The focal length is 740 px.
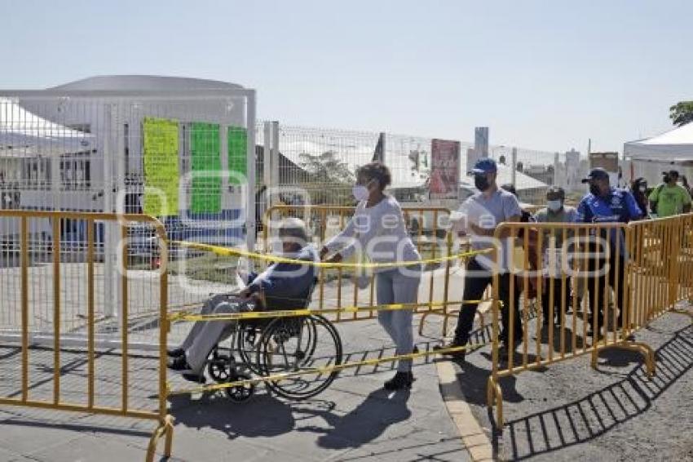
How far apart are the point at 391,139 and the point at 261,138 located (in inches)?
134

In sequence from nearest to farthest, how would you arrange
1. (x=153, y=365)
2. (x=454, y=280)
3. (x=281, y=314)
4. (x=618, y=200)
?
(x=281, y=314) < (x=153, y=365) < (x=618, y=200) < (x=454, y=280)

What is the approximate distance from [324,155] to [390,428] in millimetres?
6252

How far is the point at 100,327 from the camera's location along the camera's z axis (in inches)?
291

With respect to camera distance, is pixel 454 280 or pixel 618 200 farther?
pixel 454 280

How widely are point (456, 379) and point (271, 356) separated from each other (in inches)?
63.2

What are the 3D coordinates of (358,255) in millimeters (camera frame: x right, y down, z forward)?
(132, 278, 8258)

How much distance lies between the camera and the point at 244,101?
6.99 metres

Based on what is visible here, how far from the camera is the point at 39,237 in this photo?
655 cm

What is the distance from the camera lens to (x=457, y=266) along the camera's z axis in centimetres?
1180

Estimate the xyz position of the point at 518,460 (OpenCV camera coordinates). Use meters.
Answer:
(1.05, 1.40, 4.51)

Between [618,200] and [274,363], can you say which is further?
[618,200]

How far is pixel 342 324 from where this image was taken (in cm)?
838

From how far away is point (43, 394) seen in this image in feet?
18.1

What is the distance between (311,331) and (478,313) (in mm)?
3036

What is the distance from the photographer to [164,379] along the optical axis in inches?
173

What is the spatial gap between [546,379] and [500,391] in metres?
1.35

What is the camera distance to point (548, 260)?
6.99 meters

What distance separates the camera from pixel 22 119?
23.3 feet

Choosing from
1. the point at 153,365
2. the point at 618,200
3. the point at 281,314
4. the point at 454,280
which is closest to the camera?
the point at 281,314

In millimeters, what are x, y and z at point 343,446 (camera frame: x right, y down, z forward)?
(-18, 1355, 4656)

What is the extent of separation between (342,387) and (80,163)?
337 cm

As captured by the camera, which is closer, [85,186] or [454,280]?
[85,186]
